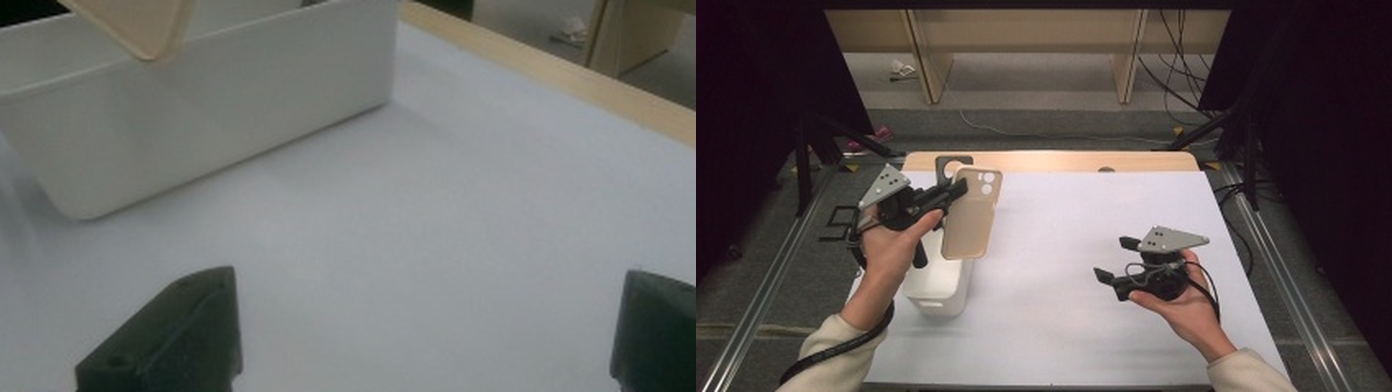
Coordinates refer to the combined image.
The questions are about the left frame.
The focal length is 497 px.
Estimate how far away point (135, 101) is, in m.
0.286
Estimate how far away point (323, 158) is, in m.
0.361
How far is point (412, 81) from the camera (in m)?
0.440
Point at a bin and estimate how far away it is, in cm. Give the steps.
Location: (182, 103)
Edge pixels: (2, 132), (394, 50)
Size in the image = sqrt((394 - 2)^2 + (132 - 50)^2) = 400 px
Actual size ≈ 25.8 cm
Depth = focal length * actual size / size in the image = 497 * 25.8 / 400 = 32.1 cm
